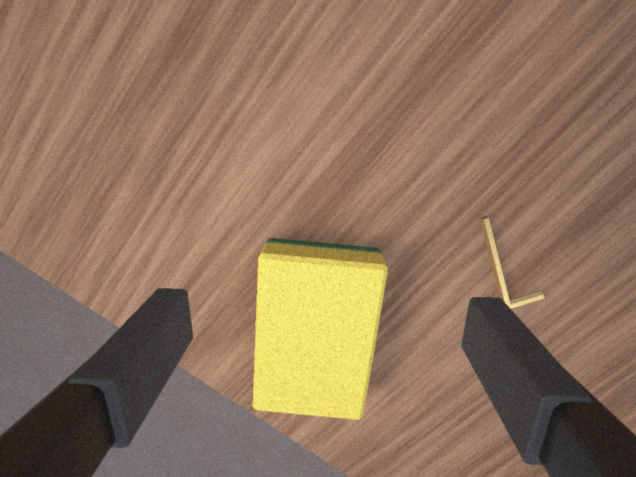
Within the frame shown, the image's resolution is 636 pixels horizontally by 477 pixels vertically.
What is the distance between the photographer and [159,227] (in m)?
0.182

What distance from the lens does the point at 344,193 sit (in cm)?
17.3

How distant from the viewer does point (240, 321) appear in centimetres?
19.9

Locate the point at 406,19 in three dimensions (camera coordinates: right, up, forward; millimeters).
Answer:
(37, 92, 148)

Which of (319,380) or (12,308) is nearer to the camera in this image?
(319,380)

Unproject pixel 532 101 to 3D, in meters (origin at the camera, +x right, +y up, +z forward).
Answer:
(0.095, 0.061, 0.157)

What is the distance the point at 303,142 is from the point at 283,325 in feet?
0.286

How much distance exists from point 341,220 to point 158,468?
0.510m

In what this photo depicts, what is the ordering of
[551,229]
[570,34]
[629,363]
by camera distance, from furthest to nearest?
[629,363]
[551,229]
[570,34]

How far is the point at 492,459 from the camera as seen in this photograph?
0.745 ft

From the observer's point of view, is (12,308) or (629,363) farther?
(12,308)

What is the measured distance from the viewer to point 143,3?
14.9 centimetres

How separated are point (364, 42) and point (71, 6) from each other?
12.5 cm

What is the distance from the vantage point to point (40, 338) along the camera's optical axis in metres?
0.517

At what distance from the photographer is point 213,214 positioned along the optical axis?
17.9 cm

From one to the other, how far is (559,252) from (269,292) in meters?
0.147

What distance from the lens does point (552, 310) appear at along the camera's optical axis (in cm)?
19.1
